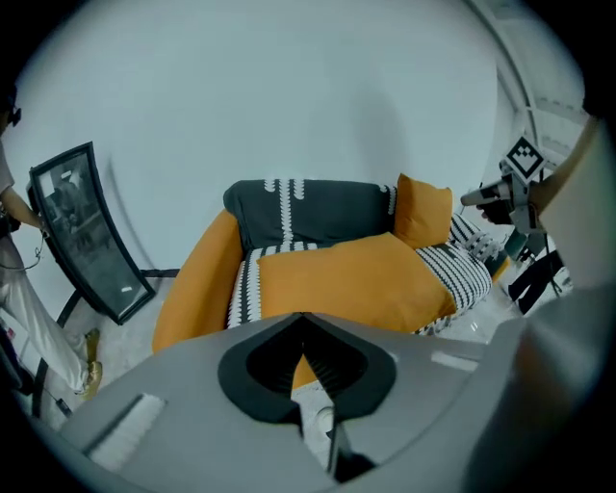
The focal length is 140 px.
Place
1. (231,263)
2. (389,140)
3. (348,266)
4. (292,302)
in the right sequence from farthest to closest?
(389,140) → (231,263) → (348,266) → (292,302)

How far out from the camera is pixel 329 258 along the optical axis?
1.266ft

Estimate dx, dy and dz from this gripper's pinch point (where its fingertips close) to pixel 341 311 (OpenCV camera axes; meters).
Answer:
(0.063, 0.081, 0.167)

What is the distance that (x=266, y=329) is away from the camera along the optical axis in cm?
7.8

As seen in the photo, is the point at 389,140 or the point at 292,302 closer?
the point at 292,302

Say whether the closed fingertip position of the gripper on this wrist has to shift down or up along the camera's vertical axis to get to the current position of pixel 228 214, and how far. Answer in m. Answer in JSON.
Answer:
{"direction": "up", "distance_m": 0.188}

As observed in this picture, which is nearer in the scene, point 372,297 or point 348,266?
point 372,297

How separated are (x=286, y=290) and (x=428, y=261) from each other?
0.735 m

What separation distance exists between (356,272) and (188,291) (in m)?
0.396

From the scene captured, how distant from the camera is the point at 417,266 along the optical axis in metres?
0.355

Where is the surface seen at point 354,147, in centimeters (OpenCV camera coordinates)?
(23.7, -47.7, 61.2)

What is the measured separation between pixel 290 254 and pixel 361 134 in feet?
2.176

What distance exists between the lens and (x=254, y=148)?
551mm

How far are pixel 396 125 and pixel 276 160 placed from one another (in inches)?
25.49

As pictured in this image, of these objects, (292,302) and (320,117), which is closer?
(292,302)

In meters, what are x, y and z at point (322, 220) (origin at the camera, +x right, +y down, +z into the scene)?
(0.082, -0.124, 0.698)

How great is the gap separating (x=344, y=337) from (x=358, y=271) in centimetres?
29.9

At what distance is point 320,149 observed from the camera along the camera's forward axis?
0.601 metres

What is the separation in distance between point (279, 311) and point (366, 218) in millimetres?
652

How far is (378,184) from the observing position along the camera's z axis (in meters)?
0.728

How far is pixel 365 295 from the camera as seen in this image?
301 mm

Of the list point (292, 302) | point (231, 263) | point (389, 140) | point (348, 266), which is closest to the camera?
point (292, 302)

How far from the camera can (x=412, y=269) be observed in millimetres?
347

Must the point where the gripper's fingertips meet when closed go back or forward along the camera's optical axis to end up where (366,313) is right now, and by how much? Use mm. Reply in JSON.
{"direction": "forward", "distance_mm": 165}

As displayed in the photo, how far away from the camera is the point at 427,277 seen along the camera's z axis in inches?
12.84

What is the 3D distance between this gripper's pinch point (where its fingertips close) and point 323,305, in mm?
192

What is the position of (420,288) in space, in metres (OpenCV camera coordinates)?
(0.288, 0.109, 0.305)
